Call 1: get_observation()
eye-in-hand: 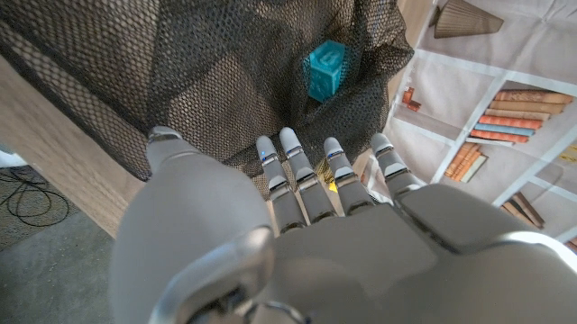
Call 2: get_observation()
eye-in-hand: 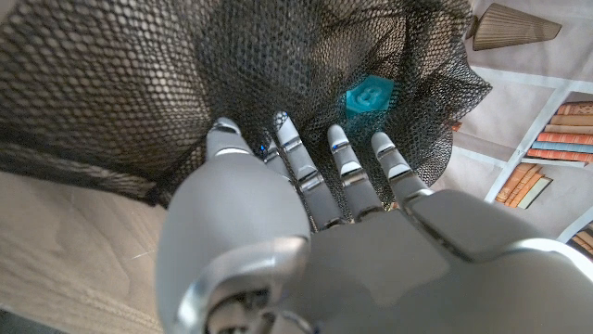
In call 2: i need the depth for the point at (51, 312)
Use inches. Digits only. 4.5
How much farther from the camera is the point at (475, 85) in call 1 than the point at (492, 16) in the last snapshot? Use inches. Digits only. 3.0
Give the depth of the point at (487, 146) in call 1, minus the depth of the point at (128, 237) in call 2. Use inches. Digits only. 16.1
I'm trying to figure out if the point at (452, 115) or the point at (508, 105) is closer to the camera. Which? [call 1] point at (508, 105)
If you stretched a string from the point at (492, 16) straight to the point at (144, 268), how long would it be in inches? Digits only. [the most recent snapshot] 26.7
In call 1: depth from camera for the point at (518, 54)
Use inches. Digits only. 16.7
